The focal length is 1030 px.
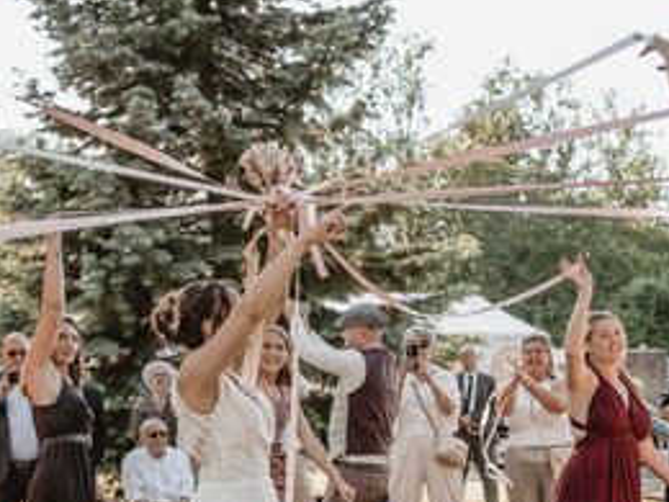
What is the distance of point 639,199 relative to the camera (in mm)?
49449

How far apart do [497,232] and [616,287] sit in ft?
21.7

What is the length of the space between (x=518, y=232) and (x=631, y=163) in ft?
29.9

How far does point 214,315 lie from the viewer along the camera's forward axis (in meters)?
5.04

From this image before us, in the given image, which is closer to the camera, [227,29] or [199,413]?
[199,413]

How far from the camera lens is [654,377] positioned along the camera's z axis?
1304 inches

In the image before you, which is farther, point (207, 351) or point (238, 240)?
point (238, 240)

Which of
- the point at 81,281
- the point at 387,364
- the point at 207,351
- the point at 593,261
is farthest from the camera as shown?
the point at 593,261

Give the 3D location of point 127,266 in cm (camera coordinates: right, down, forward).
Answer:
(-257, 20, 1274)

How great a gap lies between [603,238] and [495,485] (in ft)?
128

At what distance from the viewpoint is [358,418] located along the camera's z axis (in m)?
9.00

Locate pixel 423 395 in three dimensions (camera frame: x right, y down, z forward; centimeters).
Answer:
(93, 152, 1076)

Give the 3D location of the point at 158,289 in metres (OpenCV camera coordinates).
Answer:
(-2.21, 0.49, 12.87)

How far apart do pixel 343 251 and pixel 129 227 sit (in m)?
2.77

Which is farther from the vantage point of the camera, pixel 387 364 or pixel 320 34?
pixel 320 34

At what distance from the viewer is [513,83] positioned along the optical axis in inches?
2121

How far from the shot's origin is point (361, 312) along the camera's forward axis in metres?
9.64

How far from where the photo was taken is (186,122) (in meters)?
13.2

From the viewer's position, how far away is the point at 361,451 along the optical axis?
896 centimetres

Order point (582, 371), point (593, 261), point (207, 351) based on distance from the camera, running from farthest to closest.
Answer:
point (593, 261) > point (582, 371) > point (207, 351)

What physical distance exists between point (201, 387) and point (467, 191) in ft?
4.85

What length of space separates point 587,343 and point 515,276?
45.8m

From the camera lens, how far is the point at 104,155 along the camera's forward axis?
45.6 feet
